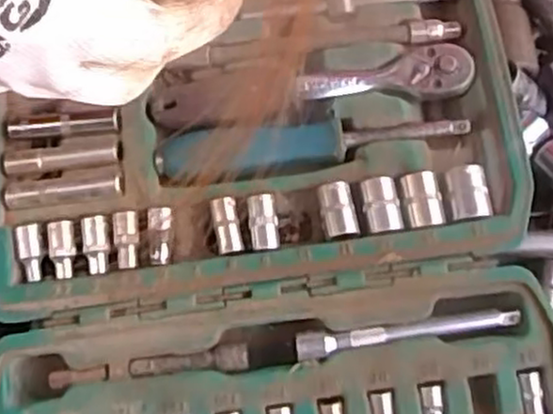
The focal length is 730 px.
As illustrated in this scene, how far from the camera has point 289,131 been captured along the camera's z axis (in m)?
0.34

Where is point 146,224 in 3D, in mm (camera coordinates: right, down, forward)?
(-58, 7, 331)

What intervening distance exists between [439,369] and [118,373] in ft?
0.45

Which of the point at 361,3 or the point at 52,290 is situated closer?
the point at 52,290

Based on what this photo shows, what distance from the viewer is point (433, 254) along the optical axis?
1.047ft

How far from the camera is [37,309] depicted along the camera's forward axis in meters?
0.32

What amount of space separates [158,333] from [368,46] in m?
0.17

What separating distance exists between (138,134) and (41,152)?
44 mm

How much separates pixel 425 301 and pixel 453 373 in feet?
0.11

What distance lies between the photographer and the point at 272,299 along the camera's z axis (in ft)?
1.04

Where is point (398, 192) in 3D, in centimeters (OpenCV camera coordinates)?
(5.6, -0.7, 33.1)

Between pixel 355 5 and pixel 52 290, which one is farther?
pixel 355 5

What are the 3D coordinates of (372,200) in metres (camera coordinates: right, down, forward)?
(0.044, -0.003, 0.330)

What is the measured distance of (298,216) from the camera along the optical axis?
0.34m

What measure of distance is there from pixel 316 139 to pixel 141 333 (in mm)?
116

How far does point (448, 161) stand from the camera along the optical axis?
0.34 metres

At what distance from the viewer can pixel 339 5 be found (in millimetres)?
357

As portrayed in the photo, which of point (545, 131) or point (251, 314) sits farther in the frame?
point (545, 131)

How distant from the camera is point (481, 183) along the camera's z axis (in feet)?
1.09

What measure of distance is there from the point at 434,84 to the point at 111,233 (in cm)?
16.5

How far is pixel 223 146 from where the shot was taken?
0.33 metres
